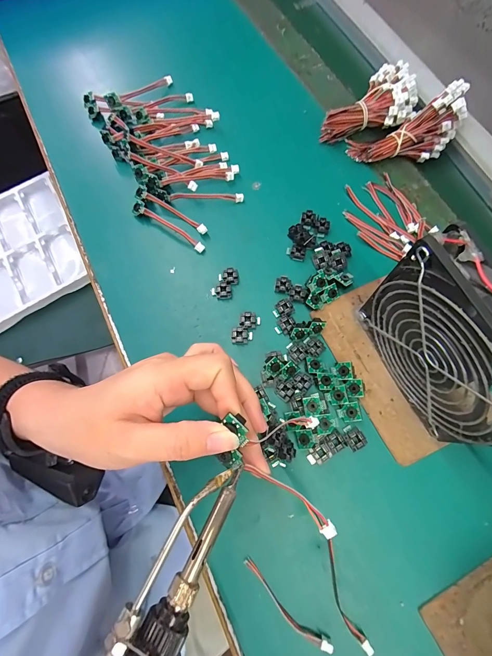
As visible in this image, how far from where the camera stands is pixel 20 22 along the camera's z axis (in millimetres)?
481

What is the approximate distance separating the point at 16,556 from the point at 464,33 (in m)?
0.685

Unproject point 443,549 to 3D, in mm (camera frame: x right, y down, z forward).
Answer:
(142, 160, 225)

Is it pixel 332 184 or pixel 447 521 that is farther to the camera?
pixel 332 184

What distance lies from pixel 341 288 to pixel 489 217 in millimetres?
179

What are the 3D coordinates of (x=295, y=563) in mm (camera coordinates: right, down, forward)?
(36, 172, 229)

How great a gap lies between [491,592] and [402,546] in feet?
0.182

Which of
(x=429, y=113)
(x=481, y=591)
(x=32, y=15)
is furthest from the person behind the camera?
(x=32, y=15)

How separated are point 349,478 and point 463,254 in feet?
0.583

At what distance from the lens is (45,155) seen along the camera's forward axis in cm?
35.7

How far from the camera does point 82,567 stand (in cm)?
22.3

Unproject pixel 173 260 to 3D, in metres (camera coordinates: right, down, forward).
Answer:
(-0.071, -0.066, 0.308)

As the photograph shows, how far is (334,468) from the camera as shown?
24.7 centimetres

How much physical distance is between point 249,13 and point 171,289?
41.9 cm

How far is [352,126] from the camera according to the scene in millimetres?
329

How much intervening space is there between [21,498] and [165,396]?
0.546ft

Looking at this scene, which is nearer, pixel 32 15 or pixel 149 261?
pixel 149 261

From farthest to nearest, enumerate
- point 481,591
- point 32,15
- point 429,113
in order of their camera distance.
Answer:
point 32,15
point 429,113
point 481,591

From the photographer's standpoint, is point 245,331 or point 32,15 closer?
point 245,331

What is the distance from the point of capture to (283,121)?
362 mm

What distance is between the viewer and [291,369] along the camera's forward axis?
261 mm

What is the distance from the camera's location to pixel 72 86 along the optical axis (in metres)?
0.562

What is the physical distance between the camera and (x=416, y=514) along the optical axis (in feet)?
0.761
